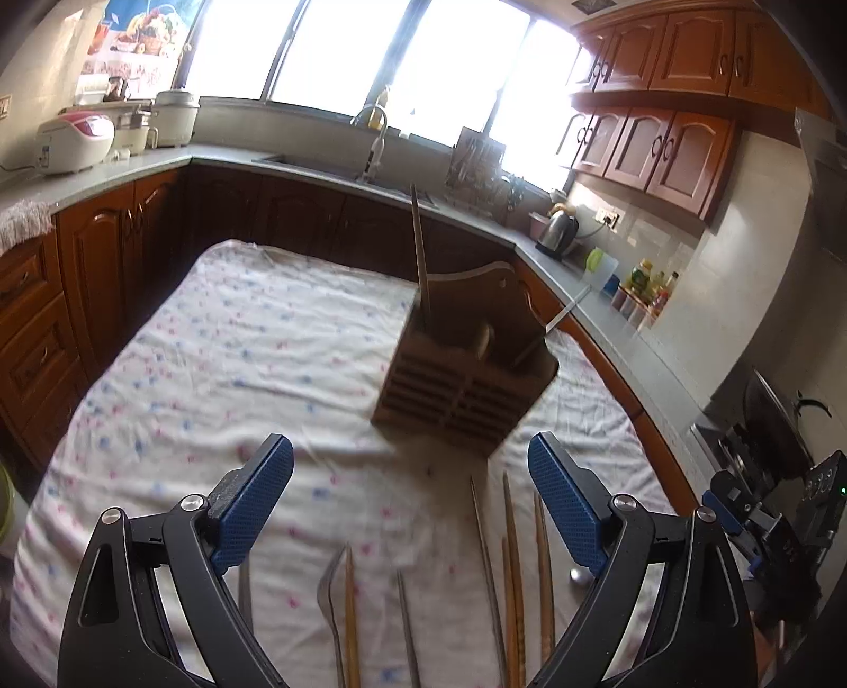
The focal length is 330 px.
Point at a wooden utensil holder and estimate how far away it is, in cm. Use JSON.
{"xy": [445, 388], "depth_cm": 29.9}
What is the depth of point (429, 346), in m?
0.277
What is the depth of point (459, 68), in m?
1.365
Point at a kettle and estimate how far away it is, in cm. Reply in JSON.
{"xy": [560, 233], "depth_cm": 129.6}
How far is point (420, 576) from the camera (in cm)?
21.4
